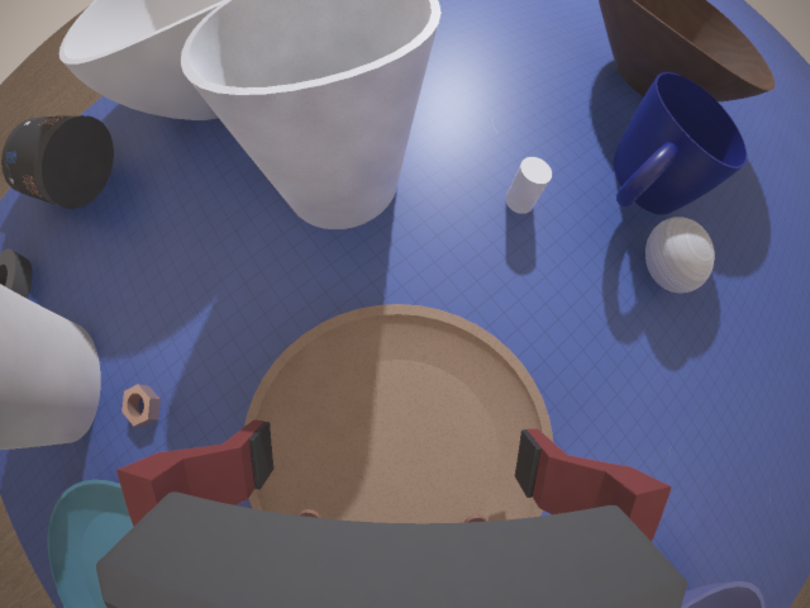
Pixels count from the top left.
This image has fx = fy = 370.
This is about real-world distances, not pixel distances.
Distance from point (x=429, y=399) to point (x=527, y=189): 11.2 cm
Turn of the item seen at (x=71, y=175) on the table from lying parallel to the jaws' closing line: 16°
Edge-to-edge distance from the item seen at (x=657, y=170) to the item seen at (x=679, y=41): 1.7 cm
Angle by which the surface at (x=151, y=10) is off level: 70°
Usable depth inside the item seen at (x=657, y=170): 6.2 cm
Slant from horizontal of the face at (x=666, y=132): 88°
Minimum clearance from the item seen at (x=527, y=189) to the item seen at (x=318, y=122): 5.6 cm
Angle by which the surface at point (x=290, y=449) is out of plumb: 75°
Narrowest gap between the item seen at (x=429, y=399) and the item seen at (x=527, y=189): 7.1 cm
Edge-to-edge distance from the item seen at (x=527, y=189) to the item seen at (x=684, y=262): 6.8 cm
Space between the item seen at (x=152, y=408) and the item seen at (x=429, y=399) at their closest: 5.6 cm
